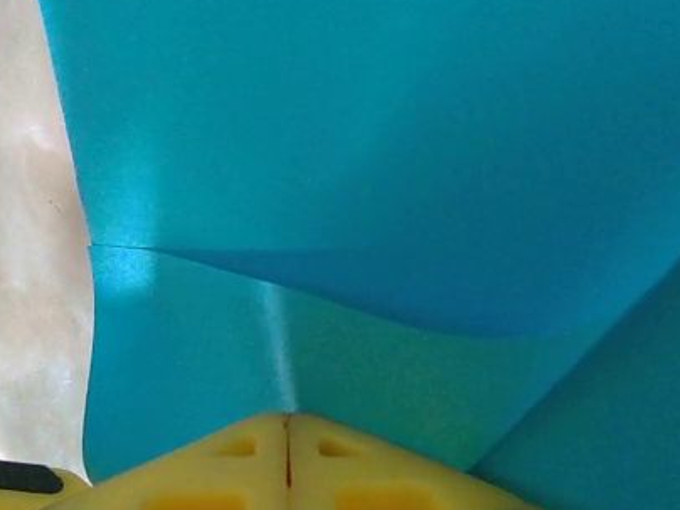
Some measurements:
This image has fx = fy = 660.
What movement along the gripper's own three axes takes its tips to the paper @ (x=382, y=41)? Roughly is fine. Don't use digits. right by one centimetre, up by six centimetres, forward by zero centimetres
